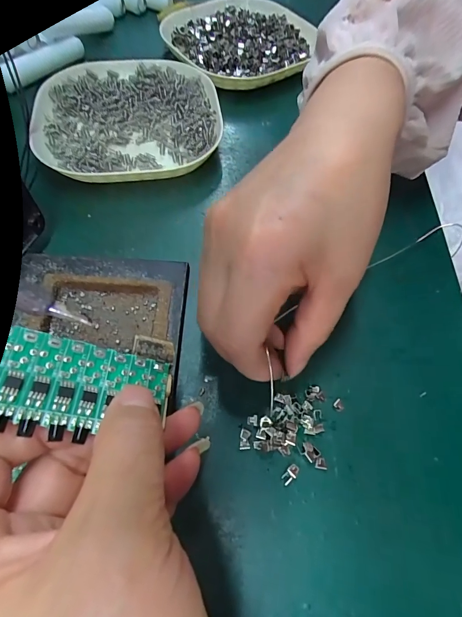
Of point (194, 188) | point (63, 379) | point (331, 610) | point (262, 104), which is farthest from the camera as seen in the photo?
point (262, 104)

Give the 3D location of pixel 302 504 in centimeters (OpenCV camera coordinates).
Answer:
(3.4, 9.3, 16.0)

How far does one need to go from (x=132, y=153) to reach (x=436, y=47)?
8.30 inches

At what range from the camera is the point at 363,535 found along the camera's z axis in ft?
0.510

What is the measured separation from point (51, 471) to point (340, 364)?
0.148 m

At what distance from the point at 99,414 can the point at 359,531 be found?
0.425 feet

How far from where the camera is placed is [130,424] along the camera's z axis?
102 millimetres

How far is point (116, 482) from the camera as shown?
8.5cm

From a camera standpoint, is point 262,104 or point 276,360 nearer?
point 276,360

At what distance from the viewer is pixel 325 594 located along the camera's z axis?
0.145 m

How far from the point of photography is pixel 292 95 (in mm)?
328

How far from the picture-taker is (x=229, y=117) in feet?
0.980

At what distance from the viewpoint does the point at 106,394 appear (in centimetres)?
12.5

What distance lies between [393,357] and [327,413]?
0.055 m

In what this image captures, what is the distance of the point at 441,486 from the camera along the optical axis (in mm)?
165

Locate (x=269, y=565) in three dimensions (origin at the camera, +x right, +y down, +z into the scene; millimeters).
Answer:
(17, 113, 148)

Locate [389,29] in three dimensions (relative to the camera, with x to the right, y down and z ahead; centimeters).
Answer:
(8.5, -14.9, 18.0)

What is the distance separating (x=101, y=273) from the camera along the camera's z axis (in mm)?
203

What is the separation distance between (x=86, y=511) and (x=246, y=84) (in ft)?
1.097

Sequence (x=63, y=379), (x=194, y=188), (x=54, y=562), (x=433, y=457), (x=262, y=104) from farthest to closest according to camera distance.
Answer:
(x=262, y=104) > (x=194, y=188) > (x=433, y=457) > (x=63, y=379) > (x=54, y=562)

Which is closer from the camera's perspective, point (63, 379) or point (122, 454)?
point (122, 454)

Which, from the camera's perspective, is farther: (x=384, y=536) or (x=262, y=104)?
(x=262, y=104)

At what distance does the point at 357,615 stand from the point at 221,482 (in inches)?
2.99
